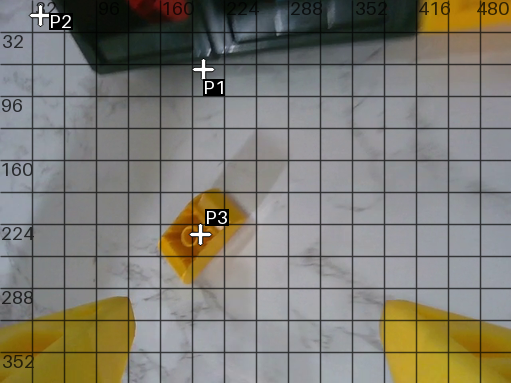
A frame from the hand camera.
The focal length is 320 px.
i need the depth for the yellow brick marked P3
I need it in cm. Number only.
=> 20
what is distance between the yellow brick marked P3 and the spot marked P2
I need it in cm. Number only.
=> 35
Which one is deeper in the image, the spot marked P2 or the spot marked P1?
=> spot marked P2
